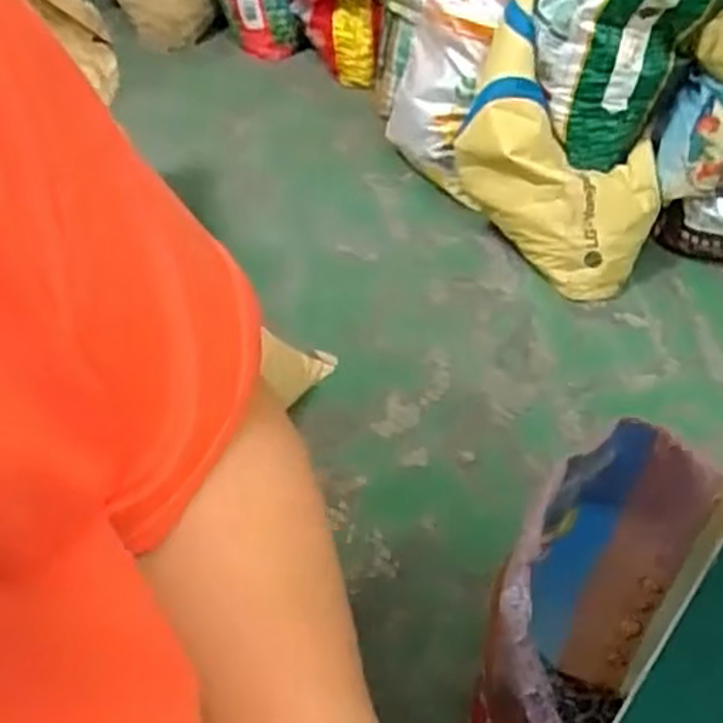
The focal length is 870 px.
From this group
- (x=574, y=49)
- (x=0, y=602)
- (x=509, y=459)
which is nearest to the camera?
(x=0, y=602)

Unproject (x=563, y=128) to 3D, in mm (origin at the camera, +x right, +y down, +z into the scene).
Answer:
(355, -401, 1497)

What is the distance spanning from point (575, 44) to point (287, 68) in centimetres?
88.0

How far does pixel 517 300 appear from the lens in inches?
60.85

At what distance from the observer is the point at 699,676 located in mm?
301

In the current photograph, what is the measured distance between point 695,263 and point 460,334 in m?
0.458

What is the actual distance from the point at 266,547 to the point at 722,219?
1.377 meters

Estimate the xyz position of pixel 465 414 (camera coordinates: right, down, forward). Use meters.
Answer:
(0.166, 0.084, 1.340)

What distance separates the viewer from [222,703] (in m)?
0.238

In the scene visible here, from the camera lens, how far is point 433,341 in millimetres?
1491

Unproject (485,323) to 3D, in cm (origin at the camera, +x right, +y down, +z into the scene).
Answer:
(22.2, -6.5, 150.9)

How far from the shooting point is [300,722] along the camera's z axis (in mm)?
232

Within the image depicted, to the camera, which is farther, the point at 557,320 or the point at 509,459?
the point at 557,320

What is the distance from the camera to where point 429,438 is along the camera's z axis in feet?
4.359

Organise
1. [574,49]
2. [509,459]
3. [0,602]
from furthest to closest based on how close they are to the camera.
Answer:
1. [574,49]
2. [509,459]
3. [0,602]

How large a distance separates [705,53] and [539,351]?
54.8 cm

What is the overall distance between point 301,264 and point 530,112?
508 millimetres

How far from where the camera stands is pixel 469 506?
1230 mm

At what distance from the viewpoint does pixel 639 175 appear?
1490 millimetres

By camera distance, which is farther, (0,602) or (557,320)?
(557,320)

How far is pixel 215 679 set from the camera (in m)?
0.243

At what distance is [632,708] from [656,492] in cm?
35.8
